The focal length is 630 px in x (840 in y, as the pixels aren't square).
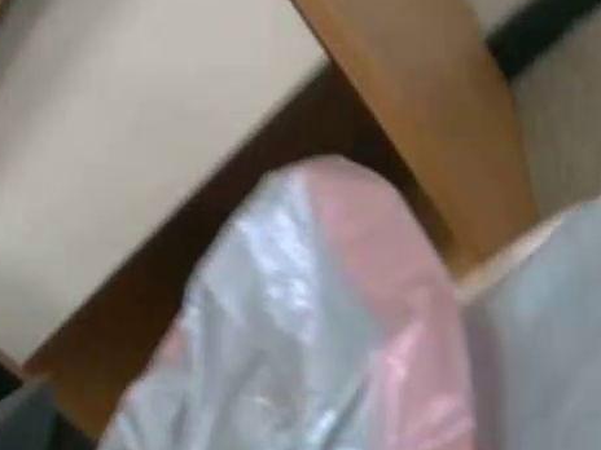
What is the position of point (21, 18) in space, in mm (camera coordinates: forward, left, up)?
(383, 171, 95)

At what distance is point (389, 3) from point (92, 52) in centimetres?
21.5

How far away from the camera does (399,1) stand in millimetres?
505

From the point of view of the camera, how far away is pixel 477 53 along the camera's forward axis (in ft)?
2.221

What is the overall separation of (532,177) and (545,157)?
0.021 meters

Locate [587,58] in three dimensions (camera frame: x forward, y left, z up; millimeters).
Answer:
(681, -290, 125)

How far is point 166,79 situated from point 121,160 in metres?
0.062

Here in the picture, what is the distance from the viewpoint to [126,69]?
15.74 inches

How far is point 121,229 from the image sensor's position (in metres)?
0.463

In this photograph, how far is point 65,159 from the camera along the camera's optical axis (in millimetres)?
436

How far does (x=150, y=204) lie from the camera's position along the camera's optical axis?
45.1 centimetres

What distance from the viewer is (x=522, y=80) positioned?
736 millimetres

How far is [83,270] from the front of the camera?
486 mm

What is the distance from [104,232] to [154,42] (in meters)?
0.129

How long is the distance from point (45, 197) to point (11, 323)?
123mm

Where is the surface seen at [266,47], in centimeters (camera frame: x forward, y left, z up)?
(38.8, 2.2, 7.9)

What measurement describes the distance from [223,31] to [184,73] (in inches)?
1.33

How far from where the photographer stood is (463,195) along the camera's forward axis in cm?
45.3
